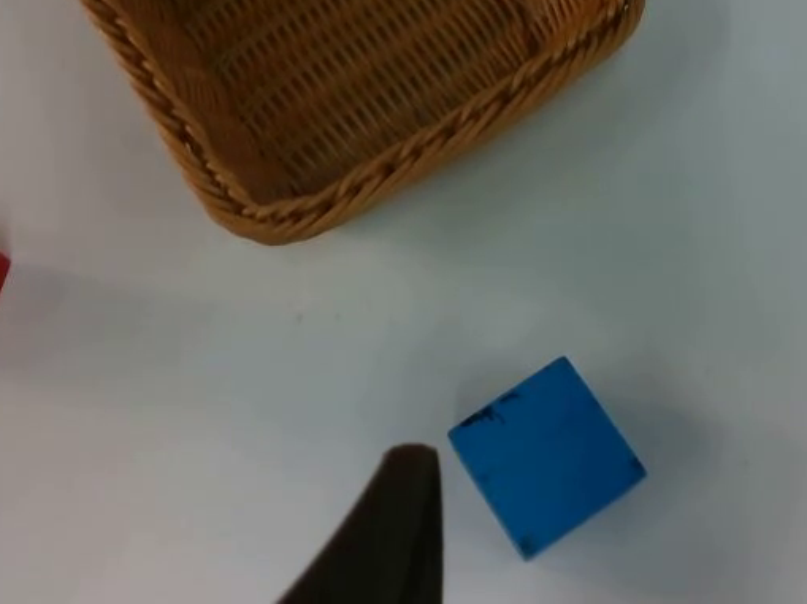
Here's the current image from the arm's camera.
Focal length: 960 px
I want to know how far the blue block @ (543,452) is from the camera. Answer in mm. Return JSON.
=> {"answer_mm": 327}
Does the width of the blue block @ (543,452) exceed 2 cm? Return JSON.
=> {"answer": true}
